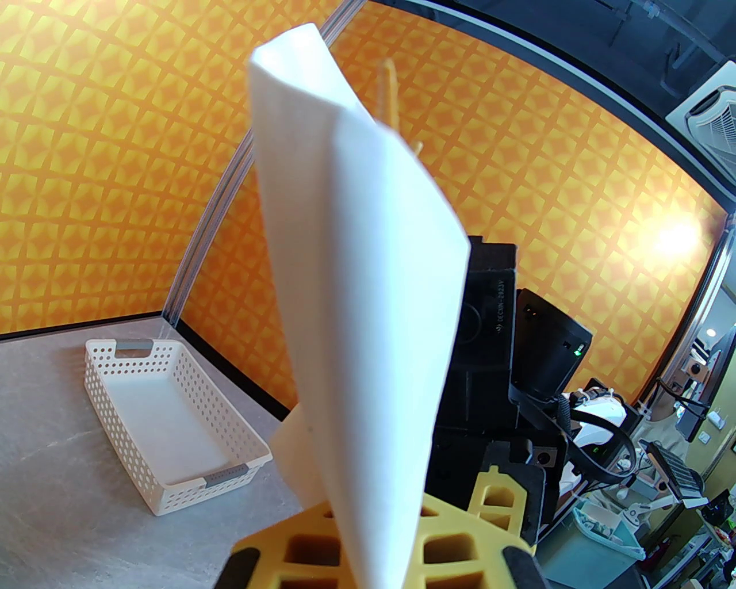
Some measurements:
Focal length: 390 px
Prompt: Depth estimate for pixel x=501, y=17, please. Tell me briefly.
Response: Approximately 2075 mm.

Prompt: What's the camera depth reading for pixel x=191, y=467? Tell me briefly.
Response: Looks like 502 mm.

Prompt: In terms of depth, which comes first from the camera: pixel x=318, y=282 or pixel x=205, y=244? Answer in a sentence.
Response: That's pixel x=318, y=282.

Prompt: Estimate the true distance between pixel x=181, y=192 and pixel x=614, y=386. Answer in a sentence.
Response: It's about 967 mm.

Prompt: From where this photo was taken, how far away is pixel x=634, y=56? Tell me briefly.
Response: 1850 mm, roughly.

